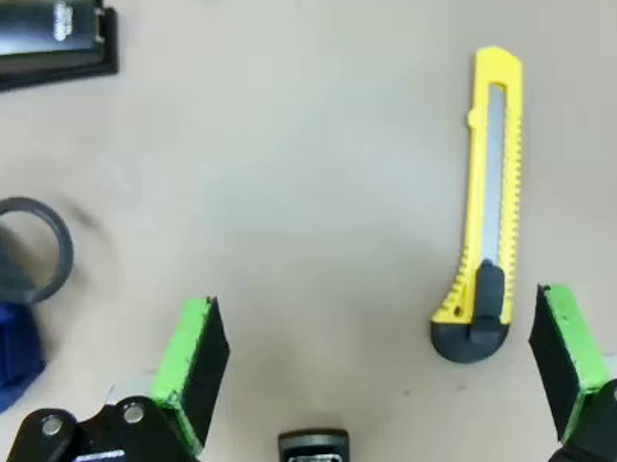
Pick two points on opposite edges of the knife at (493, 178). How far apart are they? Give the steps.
Actual size ≈ 14.7 cm
Opposite edges: (463, 364), (514, 56)
Size in the image = √((514 − 463)² + (364 − 56)²) = 312 px
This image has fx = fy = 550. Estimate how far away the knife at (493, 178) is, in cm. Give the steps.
Distance = focal length × actual size ÷ size in the image = 550 × 14.7 ÷ 312 = 25.9 cm
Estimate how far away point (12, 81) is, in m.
0.23
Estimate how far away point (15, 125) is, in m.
0.23
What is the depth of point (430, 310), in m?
0.25
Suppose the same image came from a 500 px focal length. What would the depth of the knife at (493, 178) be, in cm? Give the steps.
Distance = focal length × actual size ÷ size in the image = 500 × 14.7 ÷ 312 = 23.6 cm
